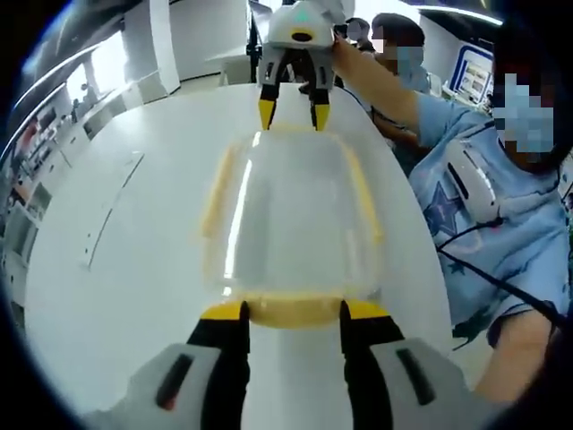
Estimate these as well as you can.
Q: is the camera less than 20 cm away from the pale yellow side latch at (215, 190)
A) Yes B) No
A: B
Q: From where the camera sits, does point (184, 228) lie nearer than point (331, 98)?
A) No B) Yes
A: B
Q: Need depth of point (374, 269) from the camera.
A) 40.0 cm B) 20.6 cm
A: B
Q: Compute the depth of point (439, 287) in camera coordinates.
A) 27.7 cm B) 41.1 cm C) 18.7 cm
A: C
Q: Next: the storage box at (291, 215) or point (343, 193), which is closer to the camera?
A) point (343, 193) B) the storage box at (291, 215)
A: B
Q: Point (299, 231) vs point (291, 189): is the first one nearer the camera?
A) Yes B) No
A: A
Q: What's the as-the-crow-flies distance from the pale yellow side latch at (215, 190) to point (374, 269)?
A) 12.1 cm B) 24.4 cm
A: B
